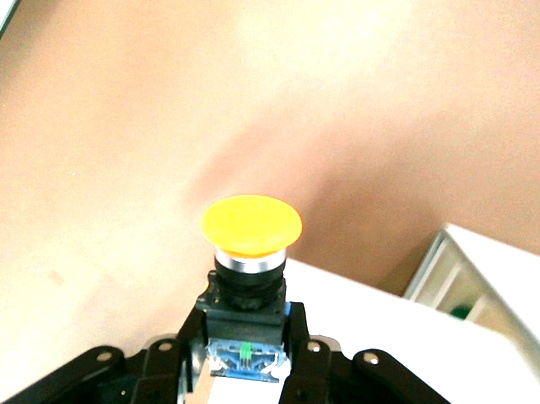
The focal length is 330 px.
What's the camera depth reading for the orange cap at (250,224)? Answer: 129 mm
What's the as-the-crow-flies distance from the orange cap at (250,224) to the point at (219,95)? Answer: 344 mm
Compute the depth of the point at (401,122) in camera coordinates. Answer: 398 mm
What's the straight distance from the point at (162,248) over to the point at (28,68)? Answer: 331 mm
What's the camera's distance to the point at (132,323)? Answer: 596 mm
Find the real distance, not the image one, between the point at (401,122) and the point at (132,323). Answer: 561 mm
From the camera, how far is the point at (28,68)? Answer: 473 mm
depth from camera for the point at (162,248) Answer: 529 mm
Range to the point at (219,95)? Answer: 432 mm
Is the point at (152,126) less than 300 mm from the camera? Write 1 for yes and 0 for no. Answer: 0
